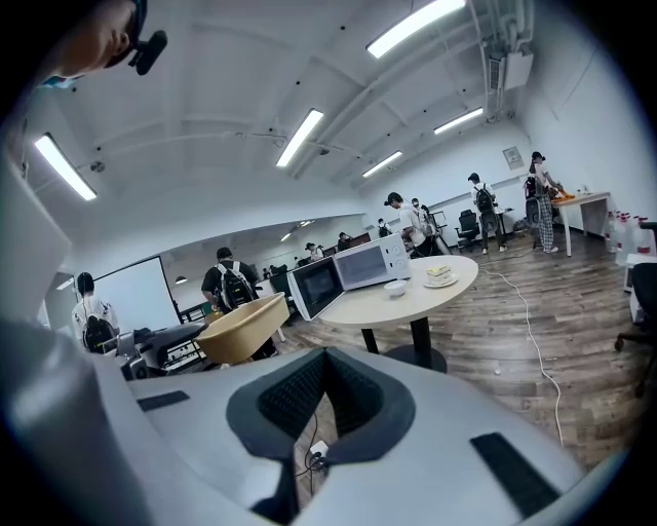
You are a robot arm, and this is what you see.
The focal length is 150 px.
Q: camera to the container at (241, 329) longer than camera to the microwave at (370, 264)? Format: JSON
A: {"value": false}
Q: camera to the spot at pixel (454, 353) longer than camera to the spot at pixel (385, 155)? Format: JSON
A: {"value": false}
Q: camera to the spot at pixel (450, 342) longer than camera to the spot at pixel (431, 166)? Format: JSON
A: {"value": false}
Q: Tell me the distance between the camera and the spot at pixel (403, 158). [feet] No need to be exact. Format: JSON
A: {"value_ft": 13}
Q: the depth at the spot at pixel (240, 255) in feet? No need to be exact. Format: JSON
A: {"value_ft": 13}
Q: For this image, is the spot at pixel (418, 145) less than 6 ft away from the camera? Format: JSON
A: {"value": false}
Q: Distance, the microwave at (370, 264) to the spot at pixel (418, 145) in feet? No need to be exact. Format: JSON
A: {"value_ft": 16}
